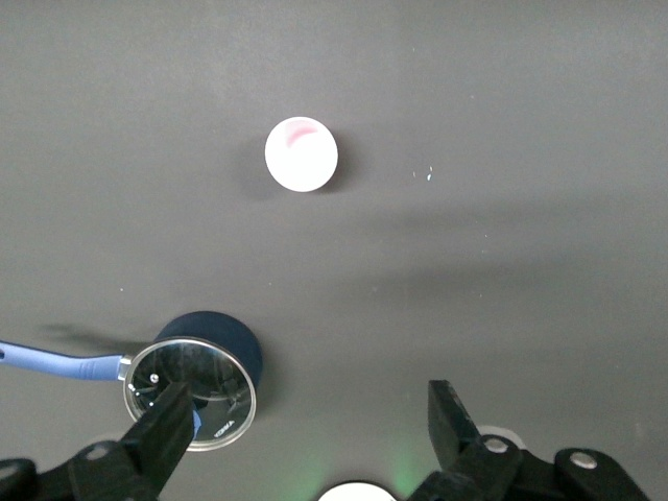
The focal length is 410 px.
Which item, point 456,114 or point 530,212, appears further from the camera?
point 530,212

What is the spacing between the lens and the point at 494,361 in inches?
23.62

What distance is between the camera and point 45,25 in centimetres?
46.0

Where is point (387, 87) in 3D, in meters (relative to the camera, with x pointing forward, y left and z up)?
(0.478, -0.060, 0.199)

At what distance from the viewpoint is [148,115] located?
491 mm

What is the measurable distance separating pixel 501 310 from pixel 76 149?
23.77 inches

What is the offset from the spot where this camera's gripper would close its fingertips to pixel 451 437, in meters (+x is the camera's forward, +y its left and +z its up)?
(-0.045, -0.044, 0.008)

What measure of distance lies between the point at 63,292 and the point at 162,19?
0.392 metres

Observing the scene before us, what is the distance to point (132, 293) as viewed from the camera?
1.874 ft

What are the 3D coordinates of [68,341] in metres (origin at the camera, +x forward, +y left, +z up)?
(0.599, 0.401, -0.130)

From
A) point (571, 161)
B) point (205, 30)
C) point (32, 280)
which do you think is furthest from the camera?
point (32, 280)

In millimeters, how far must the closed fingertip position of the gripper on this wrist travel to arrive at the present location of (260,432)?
547

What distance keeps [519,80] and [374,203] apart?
0.729 ft

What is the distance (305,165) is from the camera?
18.26 inches

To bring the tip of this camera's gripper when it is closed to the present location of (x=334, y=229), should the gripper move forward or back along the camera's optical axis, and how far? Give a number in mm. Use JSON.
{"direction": "forward", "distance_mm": 372}

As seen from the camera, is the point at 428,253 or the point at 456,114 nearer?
the point at 456,114

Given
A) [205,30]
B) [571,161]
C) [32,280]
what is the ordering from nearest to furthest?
[205,30]
[571,161]
[32,280]

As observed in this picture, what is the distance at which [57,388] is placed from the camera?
2.058ft

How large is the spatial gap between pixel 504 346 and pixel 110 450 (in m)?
0.579

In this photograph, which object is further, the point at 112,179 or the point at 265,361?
the point at 265,361

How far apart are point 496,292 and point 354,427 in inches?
12.06

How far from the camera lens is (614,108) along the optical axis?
48.1 centimetres

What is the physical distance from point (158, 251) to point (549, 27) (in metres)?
0.554

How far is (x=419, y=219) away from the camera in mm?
530

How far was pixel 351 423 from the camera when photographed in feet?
2.103

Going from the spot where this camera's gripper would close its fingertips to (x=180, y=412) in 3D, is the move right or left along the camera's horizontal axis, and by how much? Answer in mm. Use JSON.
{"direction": "left", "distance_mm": 44}

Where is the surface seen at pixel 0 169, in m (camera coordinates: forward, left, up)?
(0.516, 0.433, 0.110)
